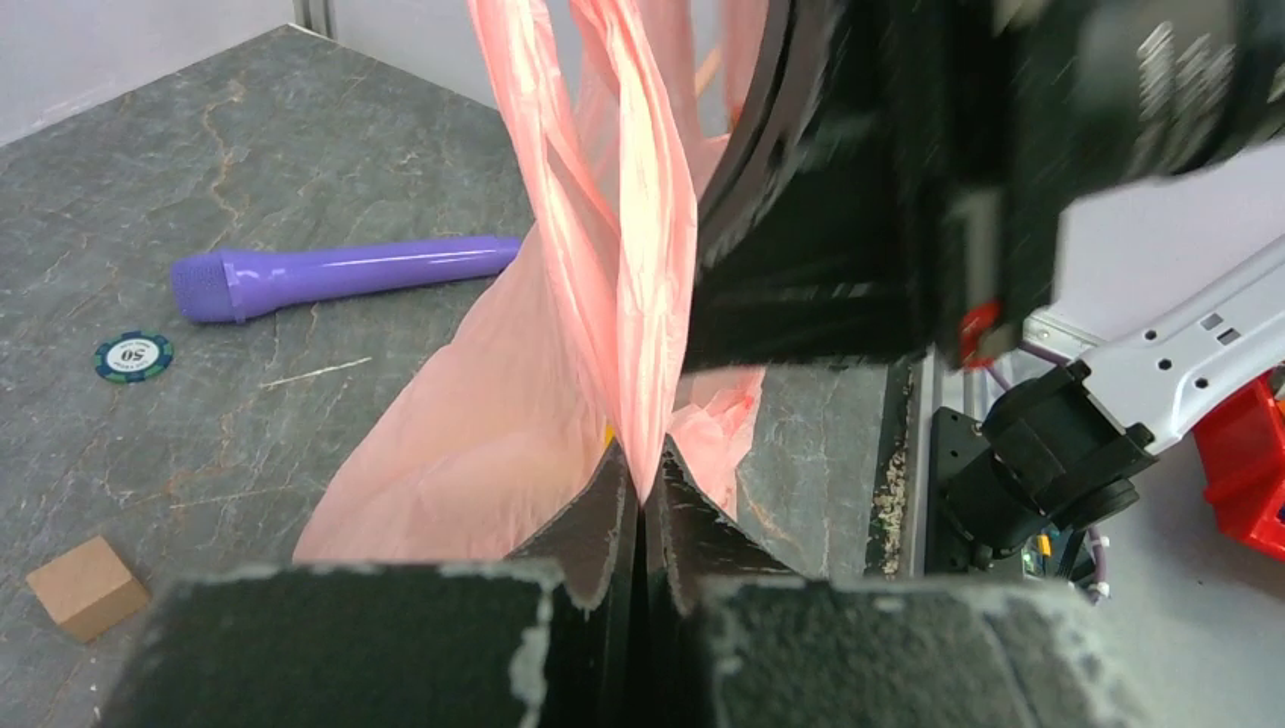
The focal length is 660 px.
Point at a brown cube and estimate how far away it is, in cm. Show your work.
Position in the image: (88, 586)
Opposite edges: (65, 553), (113, 625)
Size in the image = sqrt((113 - 65)**2 + (625 - 553)**2) = 87 px
Actual size ~ 4.0 cm
Distance from the camera = focal length * actual size / size in the image = 660 * 4.0 / 87 = 30.3 cm
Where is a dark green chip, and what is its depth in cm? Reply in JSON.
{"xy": [135, 355], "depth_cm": 40.3}
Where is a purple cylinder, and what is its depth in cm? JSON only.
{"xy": [349, 278], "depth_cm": 45.7}
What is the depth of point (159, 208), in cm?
48.5
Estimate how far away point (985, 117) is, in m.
0.118
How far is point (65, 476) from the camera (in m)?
0.351
